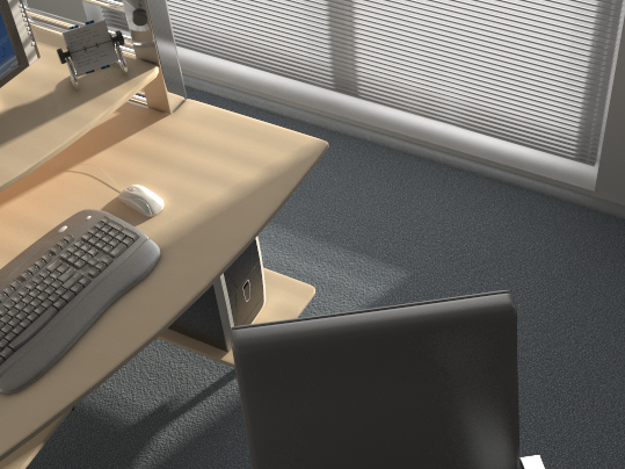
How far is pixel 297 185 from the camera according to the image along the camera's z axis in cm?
242

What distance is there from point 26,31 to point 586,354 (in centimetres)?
173

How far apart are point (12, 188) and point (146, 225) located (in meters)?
0.37

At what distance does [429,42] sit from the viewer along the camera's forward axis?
3.26 meters

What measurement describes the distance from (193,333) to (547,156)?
135cm

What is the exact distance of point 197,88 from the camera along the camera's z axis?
12.6 feet

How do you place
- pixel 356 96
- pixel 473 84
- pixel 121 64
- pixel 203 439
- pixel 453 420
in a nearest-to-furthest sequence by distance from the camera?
1. pixel 453 420
2. pixel 121 64
3. pixel 203 439
4. pixel 473 84
5. pixel 356 96

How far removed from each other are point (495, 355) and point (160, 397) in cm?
140

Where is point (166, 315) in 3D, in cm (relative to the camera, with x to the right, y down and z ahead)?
(-30, 17, 218)

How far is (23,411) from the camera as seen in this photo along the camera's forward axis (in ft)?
6.70

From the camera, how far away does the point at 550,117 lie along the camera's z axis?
324cm

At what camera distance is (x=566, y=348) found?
2928mm

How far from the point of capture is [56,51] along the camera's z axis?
8.44 ft

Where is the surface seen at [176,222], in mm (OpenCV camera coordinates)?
(-308, -28, 2363)

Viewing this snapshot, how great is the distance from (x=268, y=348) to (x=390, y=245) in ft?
5.14

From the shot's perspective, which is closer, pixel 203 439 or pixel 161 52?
pixel 161 52

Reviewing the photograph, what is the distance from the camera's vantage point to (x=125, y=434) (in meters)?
2.85

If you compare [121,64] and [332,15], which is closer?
[121,64]

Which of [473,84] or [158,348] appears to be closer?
[158,348]

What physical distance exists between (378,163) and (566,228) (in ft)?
2.23

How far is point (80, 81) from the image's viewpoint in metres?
2.48

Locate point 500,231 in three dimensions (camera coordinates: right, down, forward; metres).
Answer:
(0.60, -0.01, 3.25)

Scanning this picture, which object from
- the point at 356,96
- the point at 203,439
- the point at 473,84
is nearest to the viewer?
the point at 203,439
